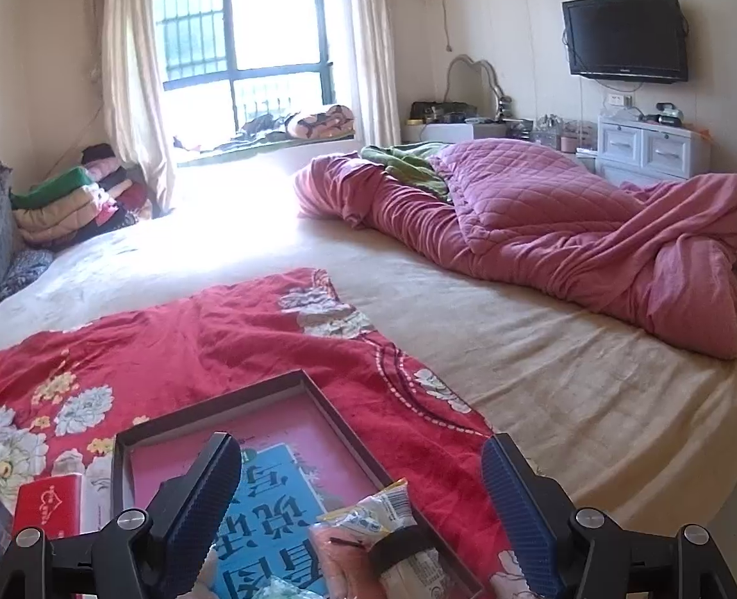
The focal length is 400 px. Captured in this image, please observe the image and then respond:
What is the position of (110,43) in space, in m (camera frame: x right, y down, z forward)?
(-1.734, -1.802, 1.852)

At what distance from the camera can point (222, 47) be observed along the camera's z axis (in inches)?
116.10

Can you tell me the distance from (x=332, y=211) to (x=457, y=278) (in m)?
0.54

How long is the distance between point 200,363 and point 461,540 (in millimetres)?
413

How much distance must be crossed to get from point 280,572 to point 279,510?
0.06 m

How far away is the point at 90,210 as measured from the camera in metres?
1.56

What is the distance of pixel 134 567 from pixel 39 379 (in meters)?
0.68

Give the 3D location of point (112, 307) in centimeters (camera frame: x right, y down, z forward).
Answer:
(-57.2, 0.6, 75.4)

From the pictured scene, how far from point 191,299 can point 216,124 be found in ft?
10.27

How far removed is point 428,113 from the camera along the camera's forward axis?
10.112 feet

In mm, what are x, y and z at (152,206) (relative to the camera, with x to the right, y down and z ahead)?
(-1444, -650, 2335)

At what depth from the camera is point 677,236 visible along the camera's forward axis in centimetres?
51.0

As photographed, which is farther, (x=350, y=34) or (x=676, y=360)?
(x=350, y=34)

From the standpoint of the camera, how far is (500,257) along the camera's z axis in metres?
0.65

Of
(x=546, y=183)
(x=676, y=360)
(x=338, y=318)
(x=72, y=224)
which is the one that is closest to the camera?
(x=676, y=360)

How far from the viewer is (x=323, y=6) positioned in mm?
3138

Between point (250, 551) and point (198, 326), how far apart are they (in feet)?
1.42

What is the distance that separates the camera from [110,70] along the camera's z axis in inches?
76.00

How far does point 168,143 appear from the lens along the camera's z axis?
7.540ft

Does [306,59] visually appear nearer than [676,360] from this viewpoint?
No

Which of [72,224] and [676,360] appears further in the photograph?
[72,224]

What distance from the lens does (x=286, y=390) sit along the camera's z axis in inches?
16.62

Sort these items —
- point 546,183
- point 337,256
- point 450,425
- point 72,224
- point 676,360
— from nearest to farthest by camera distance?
point 450,425, point 676,360, point 546,183, point 337,256, point 72,224
